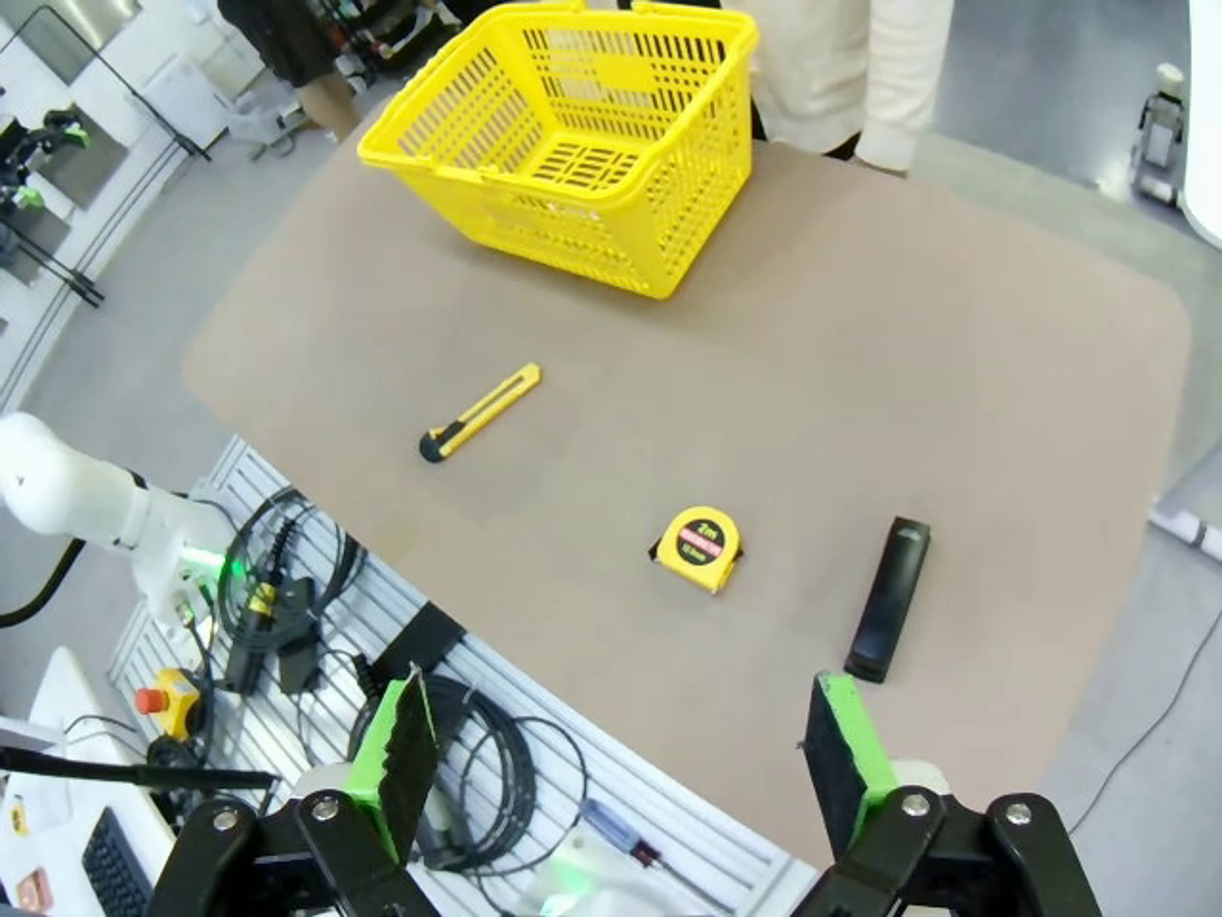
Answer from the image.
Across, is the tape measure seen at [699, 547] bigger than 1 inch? yes
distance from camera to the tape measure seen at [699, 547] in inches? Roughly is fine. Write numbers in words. twenty-one inches
